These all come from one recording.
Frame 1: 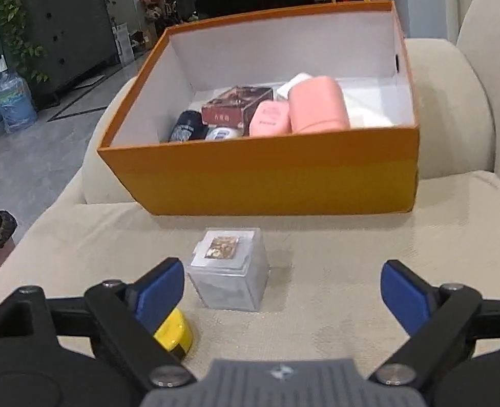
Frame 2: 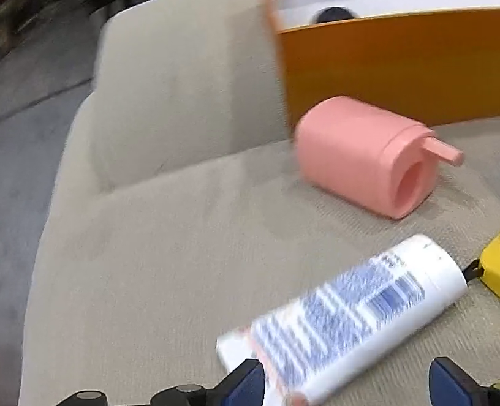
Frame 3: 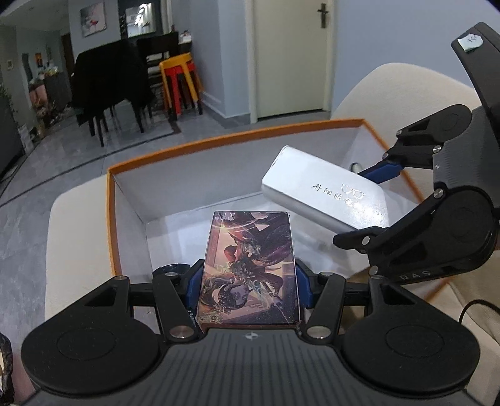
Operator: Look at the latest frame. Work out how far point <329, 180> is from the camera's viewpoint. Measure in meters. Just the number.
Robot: 0.197
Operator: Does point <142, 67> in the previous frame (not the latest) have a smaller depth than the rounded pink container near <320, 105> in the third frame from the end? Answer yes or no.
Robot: No.
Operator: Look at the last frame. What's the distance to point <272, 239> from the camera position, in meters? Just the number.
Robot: 0.149
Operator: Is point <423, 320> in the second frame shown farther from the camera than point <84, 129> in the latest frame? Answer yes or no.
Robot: No.
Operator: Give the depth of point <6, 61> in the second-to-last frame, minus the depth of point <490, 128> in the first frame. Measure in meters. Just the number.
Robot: 2.707
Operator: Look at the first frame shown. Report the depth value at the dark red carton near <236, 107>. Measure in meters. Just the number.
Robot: 0.426
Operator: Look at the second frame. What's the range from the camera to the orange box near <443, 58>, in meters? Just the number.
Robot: 0.273
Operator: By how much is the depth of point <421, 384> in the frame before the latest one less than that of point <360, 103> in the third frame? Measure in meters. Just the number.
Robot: 0.246
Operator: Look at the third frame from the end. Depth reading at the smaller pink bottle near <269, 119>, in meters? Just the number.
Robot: 0.378
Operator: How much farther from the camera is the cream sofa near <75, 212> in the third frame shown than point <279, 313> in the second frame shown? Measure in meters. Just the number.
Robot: 0.091
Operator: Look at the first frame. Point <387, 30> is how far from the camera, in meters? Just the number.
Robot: 0.403
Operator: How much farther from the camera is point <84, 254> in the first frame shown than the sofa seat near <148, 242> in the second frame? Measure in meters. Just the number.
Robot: 0.097
